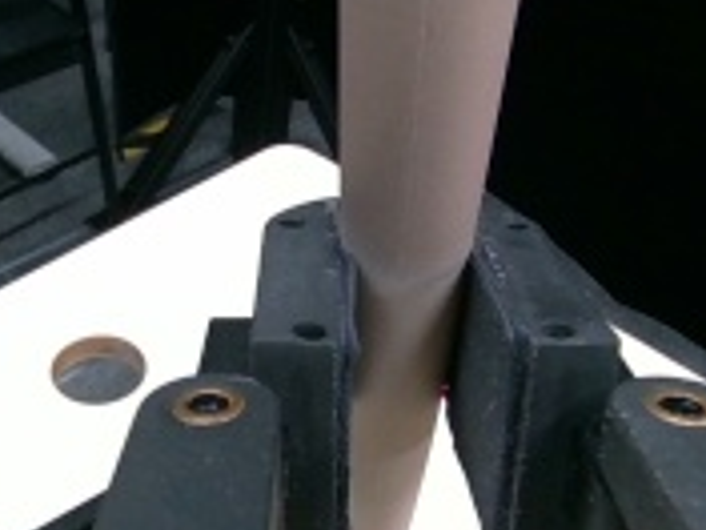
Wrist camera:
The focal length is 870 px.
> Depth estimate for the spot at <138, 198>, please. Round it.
The camera is 5 feet from the spot at <138, 198>.
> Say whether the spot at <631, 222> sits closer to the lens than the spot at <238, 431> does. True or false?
False
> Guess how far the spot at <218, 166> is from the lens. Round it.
I'd say 6 feet.
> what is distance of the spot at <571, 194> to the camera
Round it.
Looks like 5 feet.
